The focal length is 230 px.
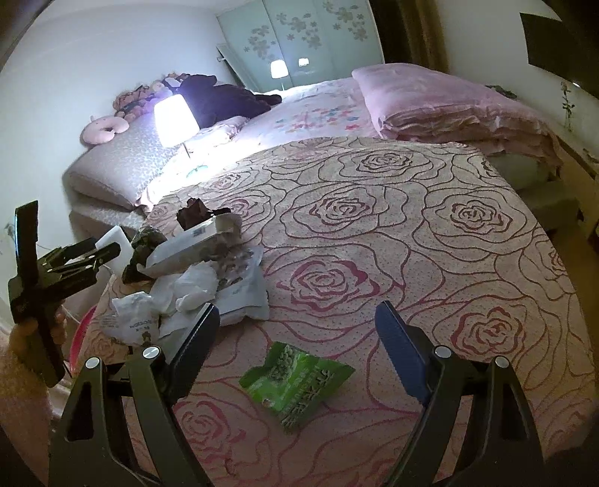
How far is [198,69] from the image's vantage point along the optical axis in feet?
6.07

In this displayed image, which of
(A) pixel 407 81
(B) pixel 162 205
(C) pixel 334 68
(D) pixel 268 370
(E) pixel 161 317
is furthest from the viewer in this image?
(C) pixel 334 68

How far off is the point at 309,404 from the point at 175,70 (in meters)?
2.58

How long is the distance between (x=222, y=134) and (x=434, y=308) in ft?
4.03

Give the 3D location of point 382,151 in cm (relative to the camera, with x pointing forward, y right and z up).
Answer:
(31.3, 12.9, 14.5)

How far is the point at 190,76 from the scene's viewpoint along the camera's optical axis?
3.842 feet

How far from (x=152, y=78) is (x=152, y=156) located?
3.563ft

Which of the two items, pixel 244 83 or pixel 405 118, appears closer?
pixel 405 118

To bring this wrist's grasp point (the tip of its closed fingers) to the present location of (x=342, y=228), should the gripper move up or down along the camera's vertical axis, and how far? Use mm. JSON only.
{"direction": "up", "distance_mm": 55}

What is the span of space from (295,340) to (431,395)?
0.390 feet

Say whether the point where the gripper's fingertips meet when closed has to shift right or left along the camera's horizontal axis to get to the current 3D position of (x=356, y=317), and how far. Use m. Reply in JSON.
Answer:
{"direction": "right", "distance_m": 0.042}

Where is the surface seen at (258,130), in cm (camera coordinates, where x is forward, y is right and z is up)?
(103.8, -19.3, 57.6)

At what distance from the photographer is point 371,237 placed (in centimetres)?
20.8

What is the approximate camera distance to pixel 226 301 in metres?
0.17

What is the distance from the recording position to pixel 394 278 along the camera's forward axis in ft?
0.57

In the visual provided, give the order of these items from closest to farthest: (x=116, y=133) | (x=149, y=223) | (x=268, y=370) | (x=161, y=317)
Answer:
(x=268, y=370) < (x=161, y=317) < (x=149, y=223) < (x=116, y=133)

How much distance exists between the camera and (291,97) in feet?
5.05

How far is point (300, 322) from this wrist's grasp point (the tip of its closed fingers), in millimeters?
46

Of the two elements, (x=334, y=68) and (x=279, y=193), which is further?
(x=334, y=68)

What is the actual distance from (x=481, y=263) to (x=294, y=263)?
0.17m

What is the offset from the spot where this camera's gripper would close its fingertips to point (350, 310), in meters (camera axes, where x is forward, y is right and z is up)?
(0.036, 0.039, -0.011)

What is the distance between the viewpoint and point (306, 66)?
2.61m

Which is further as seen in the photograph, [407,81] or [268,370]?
[407,81]

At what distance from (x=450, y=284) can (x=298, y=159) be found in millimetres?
293

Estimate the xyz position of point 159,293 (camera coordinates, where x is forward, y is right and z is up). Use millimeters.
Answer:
(200, -140, -47)

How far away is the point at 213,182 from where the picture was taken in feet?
1.25

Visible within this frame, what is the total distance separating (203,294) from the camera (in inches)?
6.64
